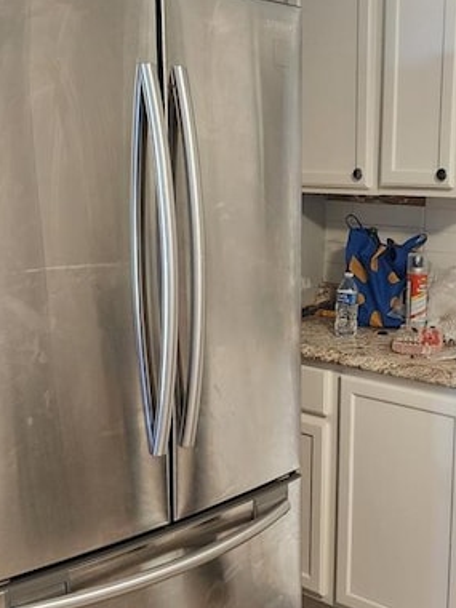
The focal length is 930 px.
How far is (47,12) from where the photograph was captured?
154cm

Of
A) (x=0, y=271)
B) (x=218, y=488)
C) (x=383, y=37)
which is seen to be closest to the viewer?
(x=0, y=271)

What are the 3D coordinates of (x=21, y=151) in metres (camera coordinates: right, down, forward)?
(-0.33, -0.25, 1.54)

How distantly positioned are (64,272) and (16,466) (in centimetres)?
34

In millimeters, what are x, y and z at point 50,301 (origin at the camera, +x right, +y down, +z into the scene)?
(-298, -4, 1597)

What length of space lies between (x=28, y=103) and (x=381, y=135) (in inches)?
62.0

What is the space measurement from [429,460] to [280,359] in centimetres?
72

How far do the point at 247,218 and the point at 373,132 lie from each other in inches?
45.6

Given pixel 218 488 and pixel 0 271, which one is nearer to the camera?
pixel 0 271

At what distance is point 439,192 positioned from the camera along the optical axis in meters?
2.76

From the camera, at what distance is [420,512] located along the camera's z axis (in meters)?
2.51

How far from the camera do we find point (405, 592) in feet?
8.47

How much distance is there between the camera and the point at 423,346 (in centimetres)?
259

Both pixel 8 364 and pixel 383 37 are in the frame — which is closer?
pixel 8 364

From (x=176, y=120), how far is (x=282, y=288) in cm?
45

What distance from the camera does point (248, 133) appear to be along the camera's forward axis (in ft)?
6.07

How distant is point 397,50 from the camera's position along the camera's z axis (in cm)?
280

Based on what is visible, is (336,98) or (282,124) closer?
(282,124)

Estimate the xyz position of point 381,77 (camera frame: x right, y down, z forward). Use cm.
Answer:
(48, -70, 286)

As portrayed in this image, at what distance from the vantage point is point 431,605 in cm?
252

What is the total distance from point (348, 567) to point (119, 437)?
127 cm

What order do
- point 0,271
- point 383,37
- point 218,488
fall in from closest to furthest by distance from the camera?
point 0,271 → point 218,488 → point 383,37

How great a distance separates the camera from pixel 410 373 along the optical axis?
2.44 meters
